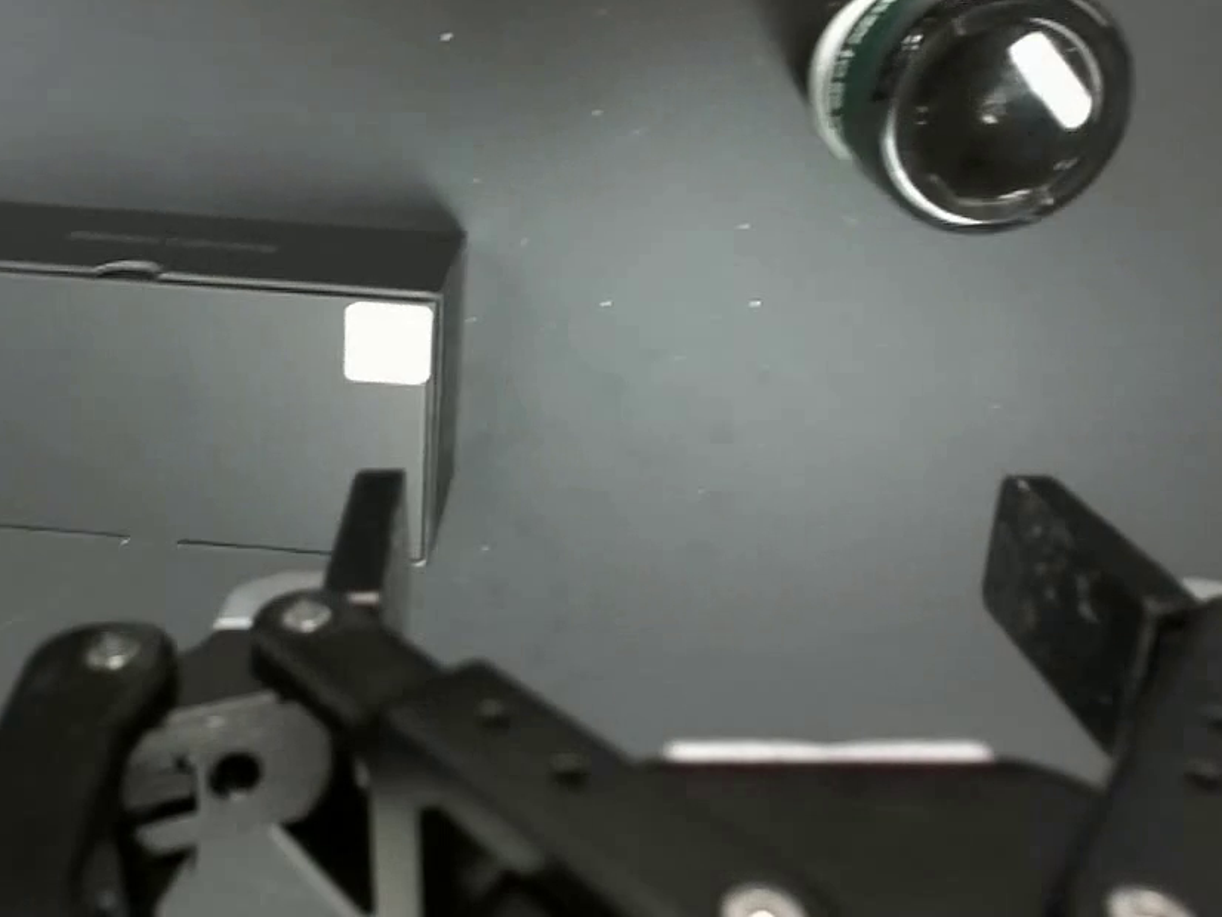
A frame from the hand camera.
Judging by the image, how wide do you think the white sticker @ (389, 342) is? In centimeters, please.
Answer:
About 2.9 cm.
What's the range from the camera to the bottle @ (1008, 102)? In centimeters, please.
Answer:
Maybe 25.4 cm.
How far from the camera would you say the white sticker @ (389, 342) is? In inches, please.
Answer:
It's roughly 13.8 in from the lens.
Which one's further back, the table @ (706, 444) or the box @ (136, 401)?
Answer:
Probably the table.
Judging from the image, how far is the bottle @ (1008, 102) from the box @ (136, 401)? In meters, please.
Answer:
They're about 0.276 m apart.
